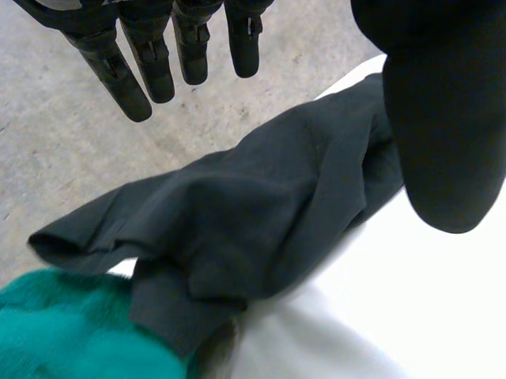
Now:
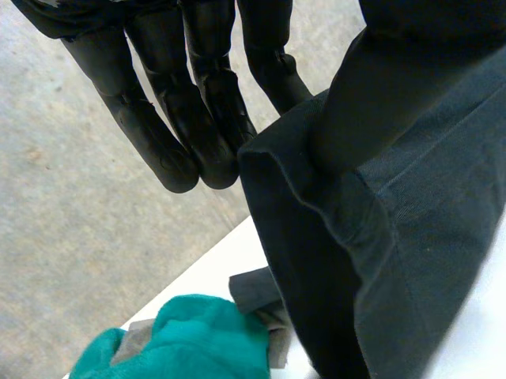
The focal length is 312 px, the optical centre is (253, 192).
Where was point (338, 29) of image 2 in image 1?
out of view
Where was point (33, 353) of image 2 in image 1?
out of view
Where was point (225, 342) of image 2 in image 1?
[104, 359]
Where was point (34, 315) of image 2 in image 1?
out of view
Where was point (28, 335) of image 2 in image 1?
out of view
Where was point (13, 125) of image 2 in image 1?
out of view
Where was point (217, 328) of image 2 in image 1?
[95, 330]
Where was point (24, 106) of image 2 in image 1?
out of view
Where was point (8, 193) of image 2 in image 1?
out of view
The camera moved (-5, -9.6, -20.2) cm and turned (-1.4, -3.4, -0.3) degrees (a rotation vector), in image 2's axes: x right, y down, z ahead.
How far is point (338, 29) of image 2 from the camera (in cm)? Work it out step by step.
In image 1: out of view, so can't triangulate
Estimated depth ≈ 91.5 cm
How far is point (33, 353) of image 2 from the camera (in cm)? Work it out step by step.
In image 1: out of view, so can't triangulate
Estimated depth ≈ 64.1 cm
